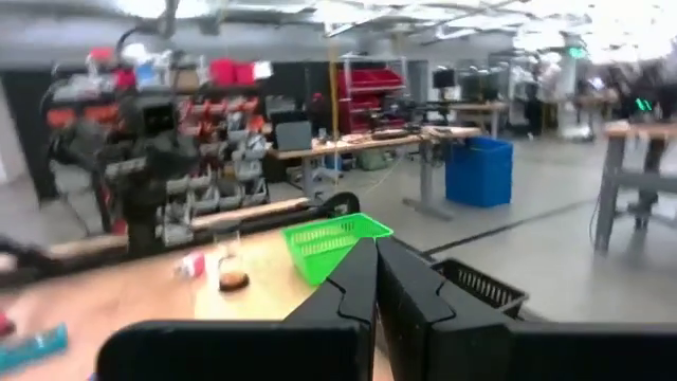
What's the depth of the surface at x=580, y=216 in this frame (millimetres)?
2830 mm
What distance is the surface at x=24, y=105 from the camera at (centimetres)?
348.5 cm
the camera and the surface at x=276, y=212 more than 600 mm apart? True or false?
true
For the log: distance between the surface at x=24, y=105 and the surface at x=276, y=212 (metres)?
4.206 m
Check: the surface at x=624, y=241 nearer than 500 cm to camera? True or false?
true
